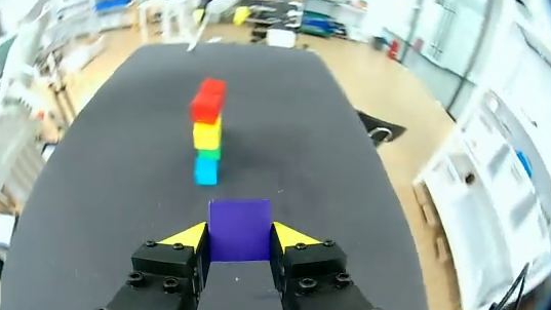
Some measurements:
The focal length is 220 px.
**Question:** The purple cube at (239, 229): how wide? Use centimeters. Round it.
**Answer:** roughly 3 cm

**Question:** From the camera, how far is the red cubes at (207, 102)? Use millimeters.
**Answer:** Around 261 mm.

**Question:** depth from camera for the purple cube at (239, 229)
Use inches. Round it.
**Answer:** Estimated at 4 in.

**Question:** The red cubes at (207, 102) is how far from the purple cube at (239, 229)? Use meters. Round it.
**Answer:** Straight line: 0.19 m.

